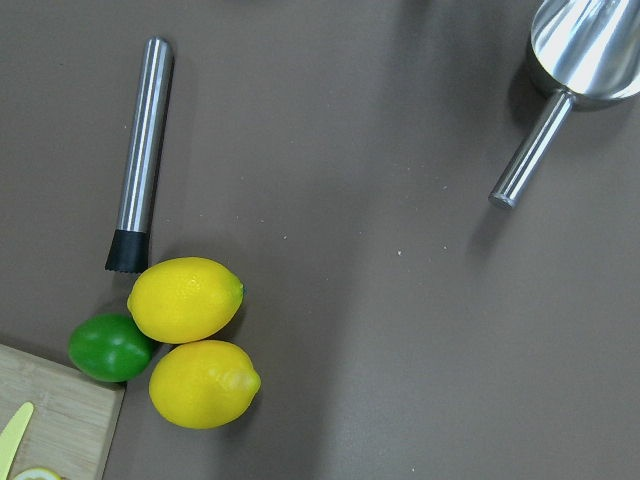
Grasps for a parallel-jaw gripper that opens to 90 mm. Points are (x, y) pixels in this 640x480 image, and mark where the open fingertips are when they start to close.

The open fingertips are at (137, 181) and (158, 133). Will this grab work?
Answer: No

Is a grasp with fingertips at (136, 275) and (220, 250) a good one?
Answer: No

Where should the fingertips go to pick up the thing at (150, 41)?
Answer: [[123, 155], [172, 159]]

